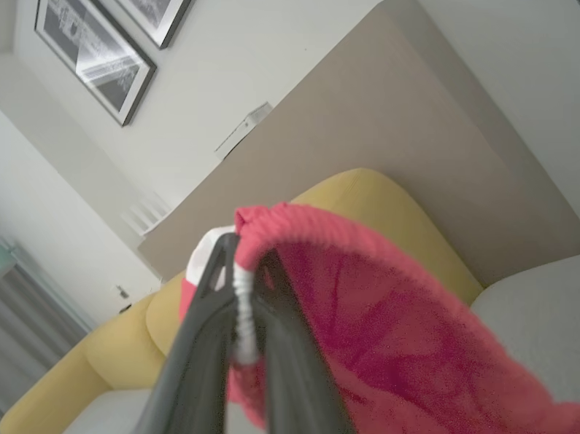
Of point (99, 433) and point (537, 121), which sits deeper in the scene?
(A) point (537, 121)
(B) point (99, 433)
B
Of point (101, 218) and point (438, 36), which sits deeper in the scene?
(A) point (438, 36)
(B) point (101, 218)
B
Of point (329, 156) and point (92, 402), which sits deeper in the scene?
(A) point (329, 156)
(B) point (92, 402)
B
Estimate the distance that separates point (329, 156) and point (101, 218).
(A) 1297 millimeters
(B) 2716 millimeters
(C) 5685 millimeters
A
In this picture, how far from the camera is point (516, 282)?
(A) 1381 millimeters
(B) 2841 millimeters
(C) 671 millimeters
C
